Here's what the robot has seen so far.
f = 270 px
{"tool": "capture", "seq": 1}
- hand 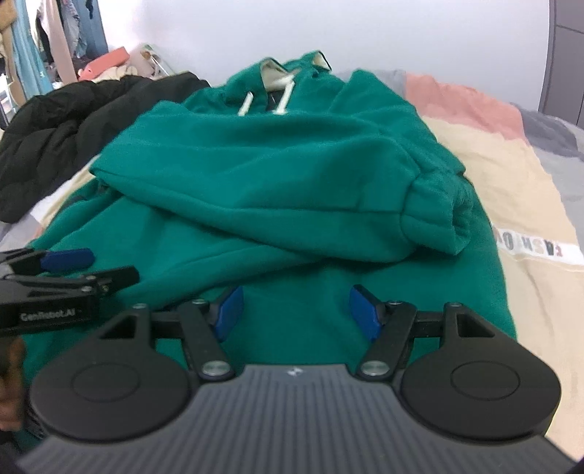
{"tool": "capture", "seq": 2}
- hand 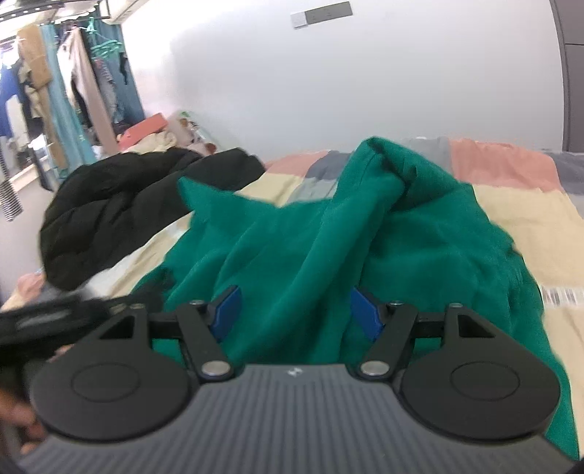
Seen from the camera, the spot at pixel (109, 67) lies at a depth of 1.139m.
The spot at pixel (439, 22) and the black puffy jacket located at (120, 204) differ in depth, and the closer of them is the black puffy jacket located at (120, 204).
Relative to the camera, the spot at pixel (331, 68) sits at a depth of 1.298m.
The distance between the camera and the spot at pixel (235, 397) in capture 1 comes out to 0.046m.
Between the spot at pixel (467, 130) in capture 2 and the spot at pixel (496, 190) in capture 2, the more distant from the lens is the spot at pixel (467, 130) in capture 2.
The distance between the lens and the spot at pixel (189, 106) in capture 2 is 1.652m.
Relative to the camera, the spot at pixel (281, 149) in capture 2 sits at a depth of 1.663m.
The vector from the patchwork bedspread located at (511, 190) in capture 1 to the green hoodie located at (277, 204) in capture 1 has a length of 0.269m.
